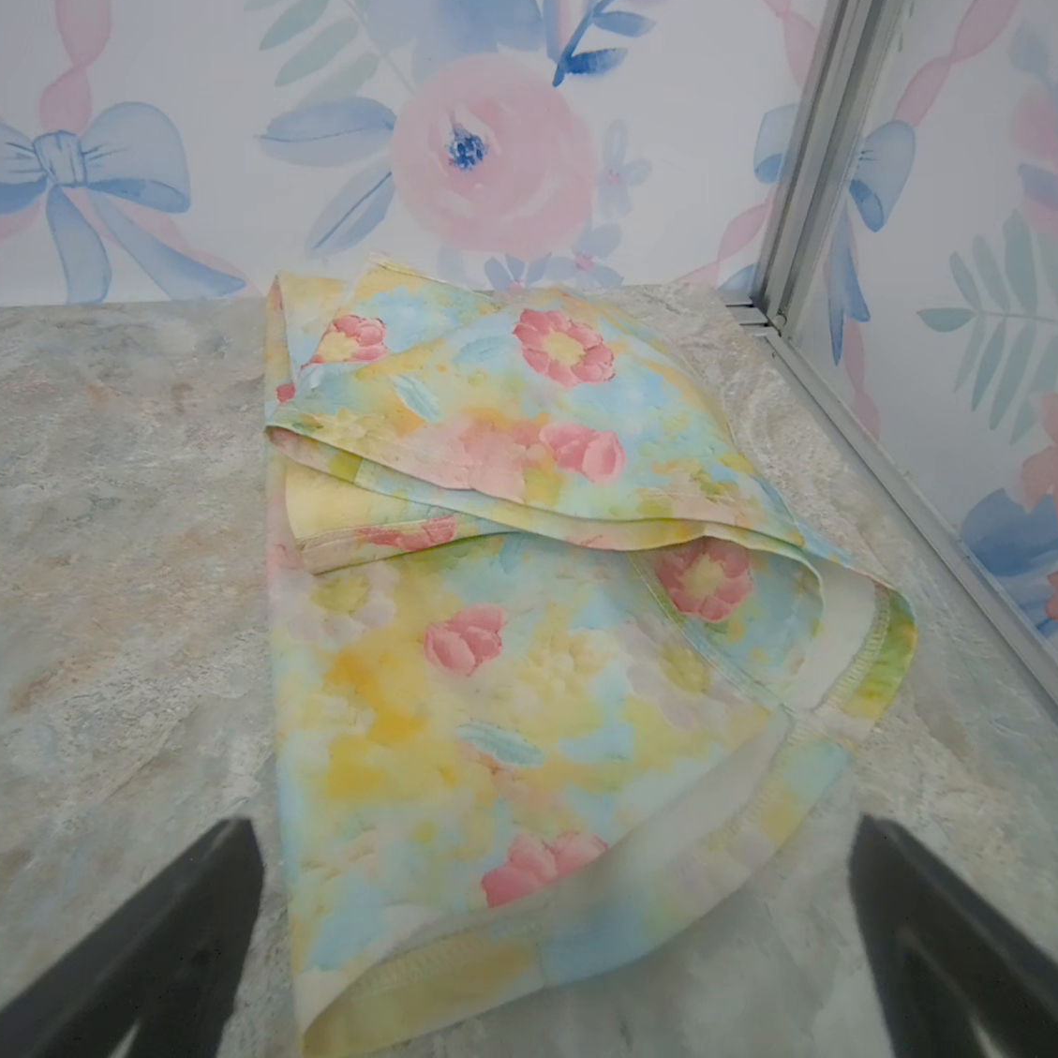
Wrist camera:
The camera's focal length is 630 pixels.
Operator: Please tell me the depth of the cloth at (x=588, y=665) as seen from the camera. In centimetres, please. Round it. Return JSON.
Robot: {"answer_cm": 23}
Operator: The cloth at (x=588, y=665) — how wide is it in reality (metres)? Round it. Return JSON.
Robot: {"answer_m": 0.25}
